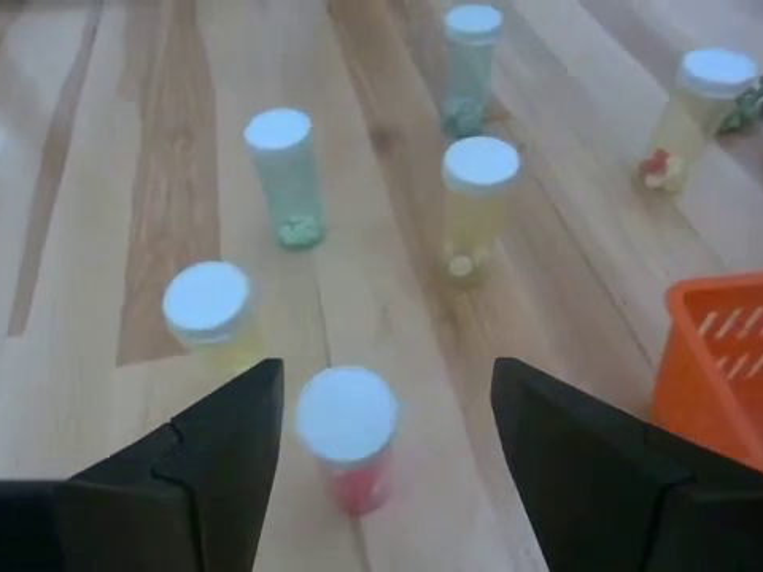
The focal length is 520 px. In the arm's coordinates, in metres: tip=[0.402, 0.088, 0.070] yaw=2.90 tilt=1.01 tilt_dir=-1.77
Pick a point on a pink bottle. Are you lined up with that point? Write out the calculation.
Pink bottle: pixel (347, 437)
Where the gripper would land, going straight down: (388, 422)
Gap right in the image: about -0.010 m
Gap up in the image: about -0.004 m
Image right, in the arm's axes = (cos(yaw), sin(yaw)) = (cos(2.90), sin(2.90)) = (-0.971, 0.239)
Image up, in the arm's axes = (-sin(yaw), cos(yaw)) = (-0.239, -0.971)
Move = gap right * image right + gap up * image up = -0.010 * (-0.971, 0.239) + (-0.004) * (-0.239, -0.971) = (0.011, 0.001) m
Goal = tip + move = (0.402, 0.088) + (0.011, 0.001) = (0.413, 0.089) m
Distance to move = sqrt(0.011^2 + 0.001^2) = 0.011 m
Lined up (within 0.02 m)? 0.011 < 0.02, so yes
